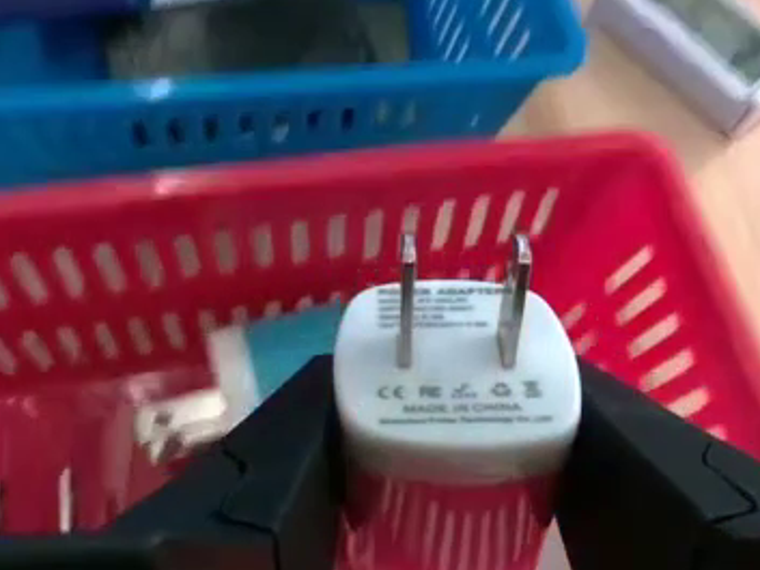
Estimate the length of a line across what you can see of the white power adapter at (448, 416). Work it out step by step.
True size ≈ 3.0 cm
Endpoints: (339, 416), (580, 416)
Size in the image = 580 - 339 = 241 px
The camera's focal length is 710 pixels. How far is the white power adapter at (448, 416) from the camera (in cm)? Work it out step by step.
Distance from the camera = focal length × true size / size in the image = 710 × 3.0 / 241 = 8.8 cm
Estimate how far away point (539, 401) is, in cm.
8.5
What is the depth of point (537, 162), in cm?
13.1
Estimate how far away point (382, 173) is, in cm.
12.5
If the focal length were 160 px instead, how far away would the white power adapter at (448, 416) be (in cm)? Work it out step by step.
Distance from the camera = focal length × true size / size in the image = 160 × 3.0 / 241 = 2.0 cm
